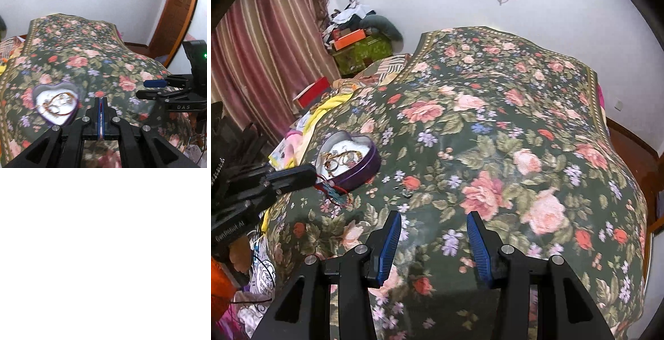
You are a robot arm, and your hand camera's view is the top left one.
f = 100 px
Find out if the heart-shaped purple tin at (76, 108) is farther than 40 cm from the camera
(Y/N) N
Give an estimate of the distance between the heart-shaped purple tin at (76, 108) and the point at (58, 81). 9.6 cm
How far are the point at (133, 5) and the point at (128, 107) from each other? 187.3 cm
